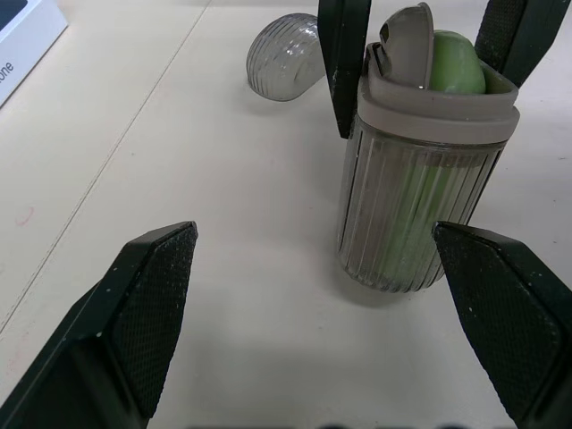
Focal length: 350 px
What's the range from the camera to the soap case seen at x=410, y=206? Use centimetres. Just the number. 10.4
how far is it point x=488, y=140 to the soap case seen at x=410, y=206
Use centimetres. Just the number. 2.7
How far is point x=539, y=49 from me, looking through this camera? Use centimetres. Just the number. 9.9
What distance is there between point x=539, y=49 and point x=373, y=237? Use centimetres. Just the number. 7.2
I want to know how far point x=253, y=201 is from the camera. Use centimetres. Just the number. 16.1
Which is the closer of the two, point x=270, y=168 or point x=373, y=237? point x=373, y=237
